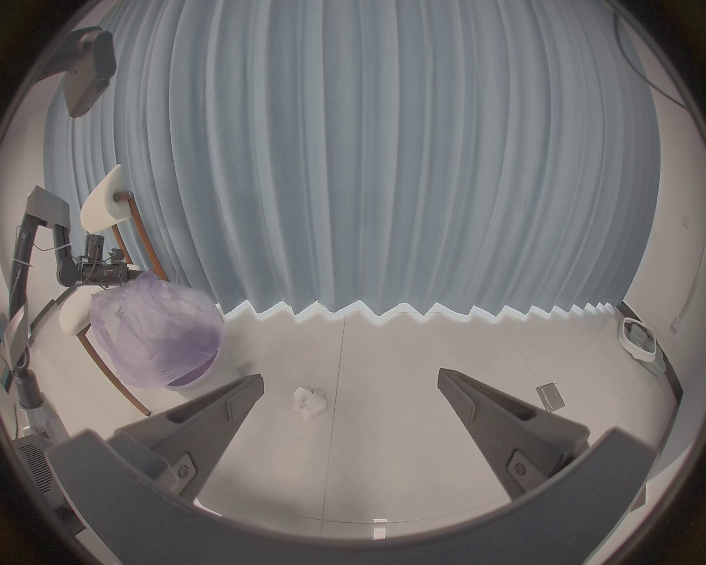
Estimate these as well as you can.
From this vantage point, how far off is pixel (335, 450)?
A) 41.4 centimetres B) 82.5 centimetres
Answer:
A
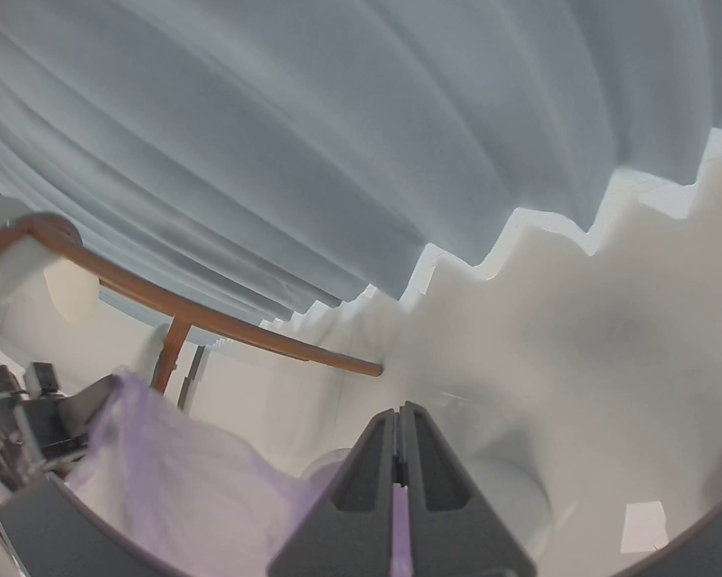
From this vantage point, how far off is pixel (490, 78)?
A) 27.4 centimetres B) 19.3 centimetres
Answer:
B
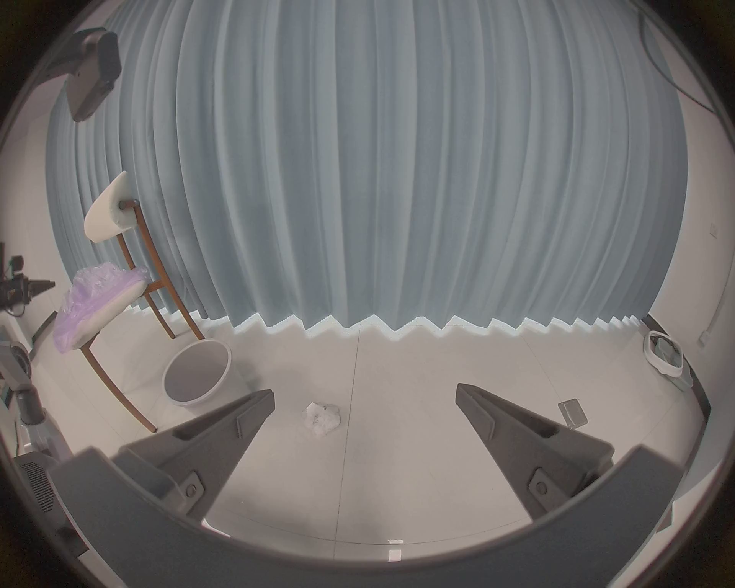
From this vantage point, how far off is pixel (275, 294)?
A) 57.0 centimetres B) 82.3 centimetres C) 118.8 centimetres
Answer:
B
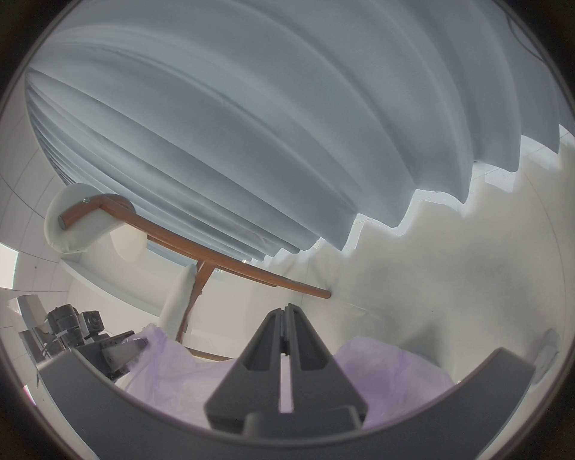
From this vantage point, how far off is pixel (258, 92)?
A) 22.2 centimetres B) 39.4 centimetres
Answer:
A
